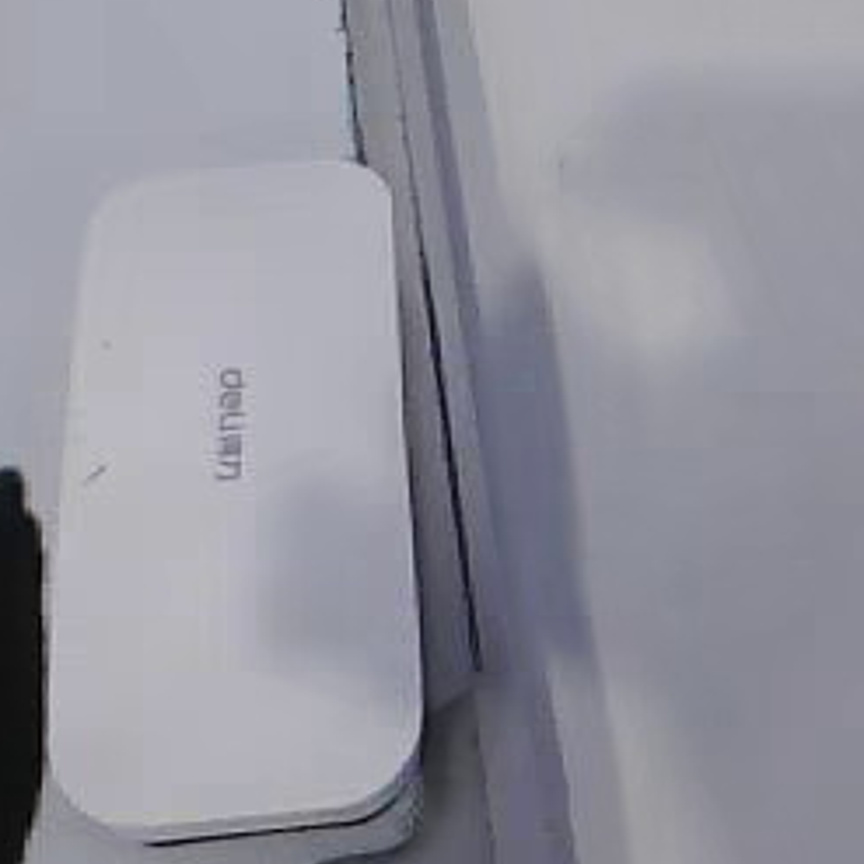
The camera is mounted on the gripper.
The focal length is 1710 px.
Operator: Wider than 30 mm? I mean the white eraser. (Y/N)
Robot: Y
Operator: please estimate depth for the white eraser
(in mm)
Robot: 297 mm
